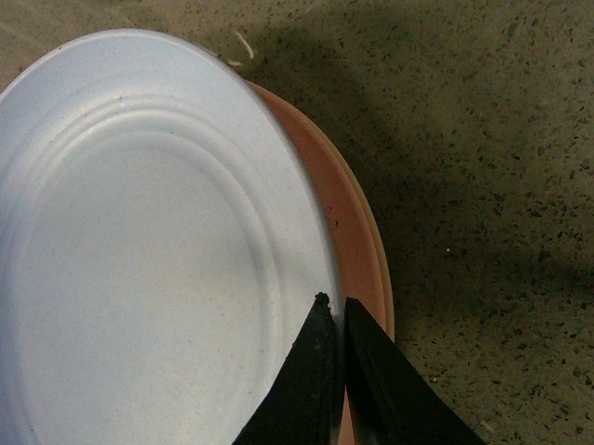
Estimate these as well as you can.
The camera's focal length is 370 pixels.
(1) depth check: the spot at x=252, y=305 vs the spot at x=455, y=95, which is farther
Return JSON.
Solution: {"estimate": "spot at x=455, y=95"}
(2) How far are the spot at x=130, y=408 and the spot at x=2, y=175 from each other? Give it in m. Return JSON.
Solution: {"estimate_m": 0.128}
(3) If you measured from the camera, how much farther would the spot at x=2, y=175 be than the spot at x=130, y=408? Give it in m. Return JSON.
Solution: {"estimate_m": 0.034}
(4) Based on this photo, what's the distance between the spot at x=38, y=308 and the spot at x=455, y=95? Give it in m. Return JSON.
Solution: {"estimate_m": 0.207}
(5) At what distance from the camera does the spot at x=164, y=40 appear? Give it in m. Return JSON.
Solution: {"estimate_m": 0.128}
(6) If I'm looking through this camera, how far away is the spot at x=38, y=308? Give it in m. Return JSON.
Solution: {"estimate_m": 0.171}
